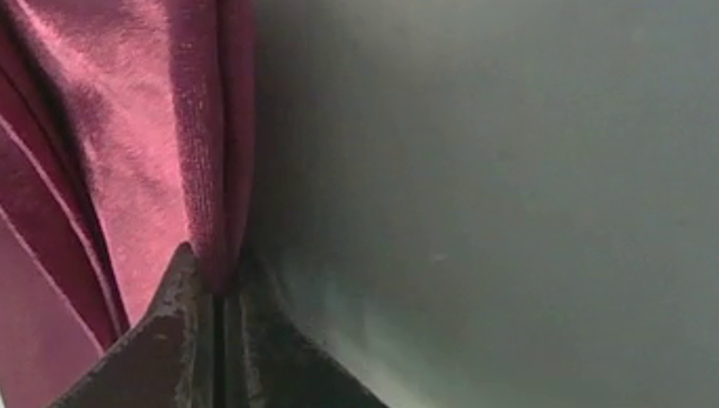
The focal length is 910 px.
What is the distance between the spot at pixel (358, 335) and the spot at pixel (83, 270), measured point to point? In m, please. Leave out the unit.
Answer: 0.062
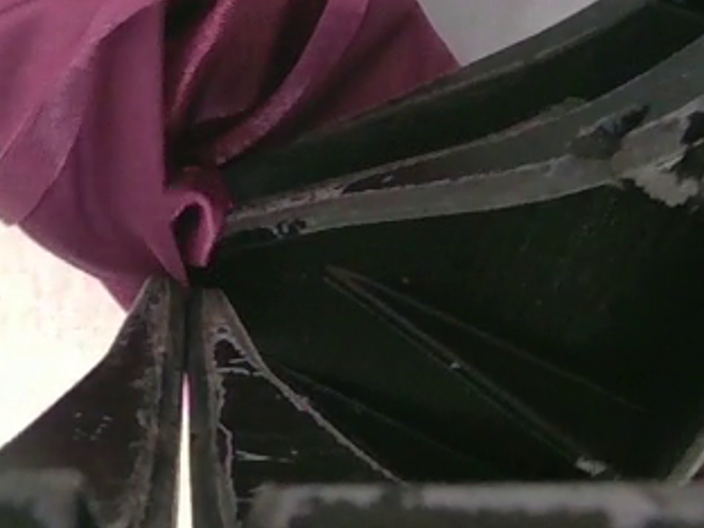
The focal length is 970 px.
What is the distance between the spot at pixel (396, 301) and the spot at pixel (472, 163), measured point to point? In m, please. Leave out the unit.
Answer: 0.024
